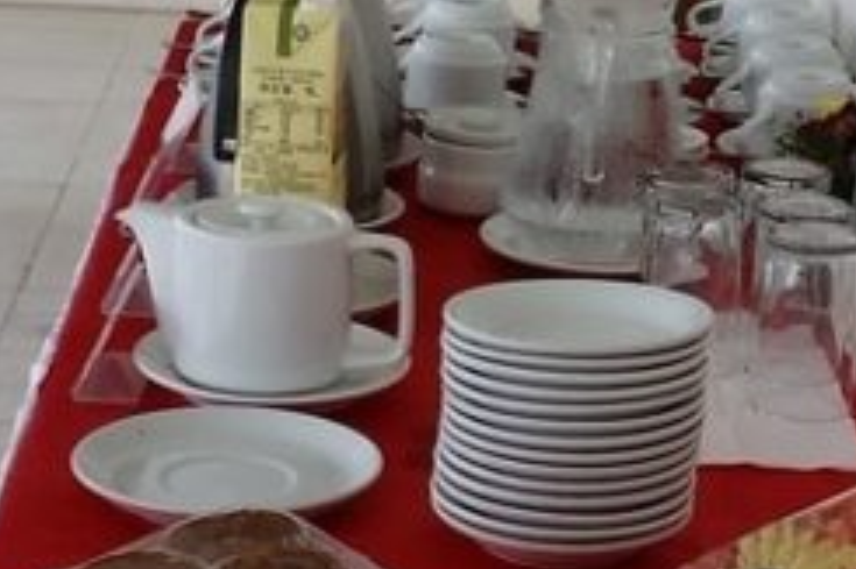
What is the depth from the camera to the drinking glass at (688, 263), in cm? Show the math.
Edge pixels: (713, 166), (713, 341)
True span across the view: about 11.7 cm
Span in the image = 341 - 166 = 175 px
Focal length: about 2660 px
Depth = focal length * true span / span in the image = 2660 * 11.7 / 175 = 177.8 cm
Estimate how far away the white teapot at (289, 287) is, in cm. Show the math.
Edge pixels: (148, 300), (415, 300)
True span across the view: about 15.5 cm
Span in the image = 415 - 148 = 267 px
Depth = focal length * true span / span in the image = 2660 * 15.5 / 267 = 154.4 cm
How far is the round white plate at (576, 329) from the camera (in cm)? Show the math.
Edge pixels: (441, 323), (712, 323)
True span across the view: about 14.9 cm
Span in the image = 712 - 441 = 271 px
Depth = focal length * true span / span in the image = 2660 * 14.9 / 271 = 146.3 cm
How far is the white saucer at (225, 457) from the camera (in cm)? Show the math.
Edge pixels: (70, 468), (382, 457)
True span across the view: about 16.7 cm
Span in the image = sqrt((382 - 70)^2 + (468 - 457)^2) = 312 px
Depth = focal length * true span / span in the image = 2660 * 16.7 / 312 = 142.4 cm
